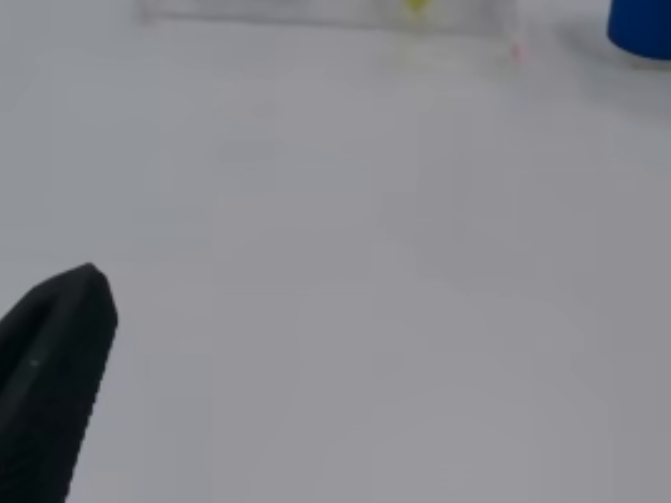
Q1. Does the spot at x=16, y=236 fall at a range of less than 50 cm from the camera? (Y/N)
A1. Y.

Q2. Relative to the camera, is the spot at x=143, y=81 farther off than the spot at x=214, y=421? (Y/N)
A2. Y.

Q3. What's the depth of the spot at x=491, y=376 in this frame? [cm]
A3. 29.4

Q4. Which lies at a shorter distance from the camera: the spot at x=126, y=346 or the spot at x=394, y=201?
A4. spot at x=126, y=346

